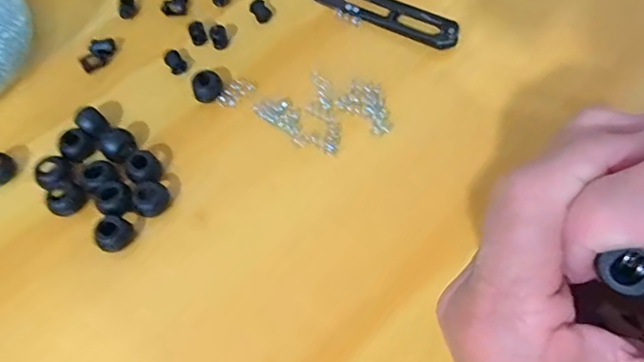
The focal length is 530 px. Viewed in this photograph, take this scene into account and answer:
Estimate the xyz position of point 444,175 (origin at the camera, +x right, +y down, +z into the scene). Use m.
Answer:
(0.059, -0.003, 0.257)

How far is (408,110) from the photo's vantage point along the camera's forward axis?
0.275 metres

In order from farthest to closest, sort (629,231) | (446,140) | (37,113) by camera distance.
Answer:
(37,113), (446,140), (629,231)

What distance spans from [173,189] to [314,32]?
0.398 feet

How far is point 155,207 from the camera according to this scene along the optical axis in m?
0.255

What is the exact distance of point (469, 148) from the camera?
0.260 m

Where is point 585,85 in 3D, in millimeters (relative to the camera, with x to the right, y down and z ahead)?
(139, -51, 280)

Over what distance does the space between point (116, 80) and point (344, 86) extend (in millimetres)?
129

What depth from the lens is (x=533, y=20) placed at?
0.995 feet

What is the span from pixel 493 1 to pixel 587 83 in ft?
0.238

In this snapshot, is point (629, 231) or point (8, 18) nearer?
point (629, 231)

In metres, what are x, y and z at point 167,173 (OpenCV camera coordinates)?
(-0.079, -0.004, 0.270)

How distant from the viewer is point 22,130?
286mm

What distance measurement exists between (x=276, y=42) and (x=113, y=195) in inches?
4.96

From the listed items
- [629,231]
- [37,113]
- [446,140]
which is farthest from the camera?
[37,113]

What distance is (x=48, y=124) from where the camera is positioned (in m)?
0.286

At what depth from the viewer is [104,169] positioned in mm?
258

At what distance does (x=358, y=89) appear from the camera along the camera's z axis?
0.284 metres

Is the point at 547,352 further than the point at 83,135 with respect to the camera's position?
No

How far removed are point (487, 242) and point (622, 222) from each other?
0.030 metres

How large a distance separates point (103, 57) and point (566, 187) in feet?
0.866

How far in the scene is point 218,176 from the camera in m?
0.268

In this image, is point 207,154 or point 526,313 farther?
point 207,154
